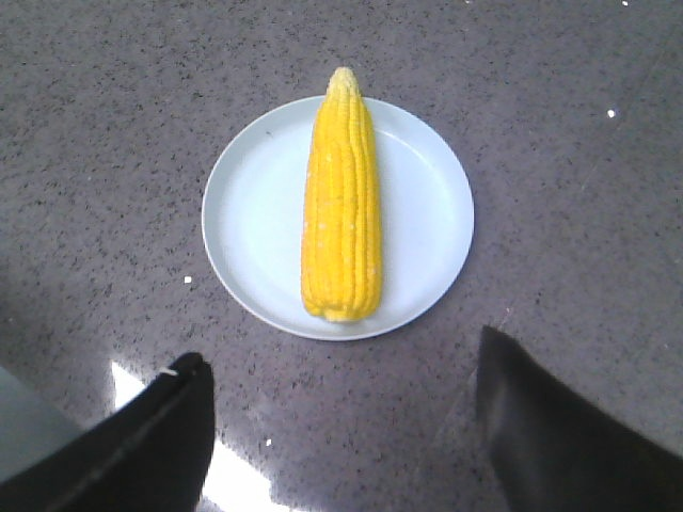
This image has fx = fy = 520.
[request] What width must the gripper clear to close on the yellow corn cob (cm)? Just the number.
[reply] 4.7
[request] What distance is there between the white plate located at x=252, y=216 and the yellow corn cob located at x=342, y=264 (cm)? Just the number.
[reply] 9.2
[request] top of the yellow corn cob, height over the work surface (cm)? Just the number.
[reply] 5.0
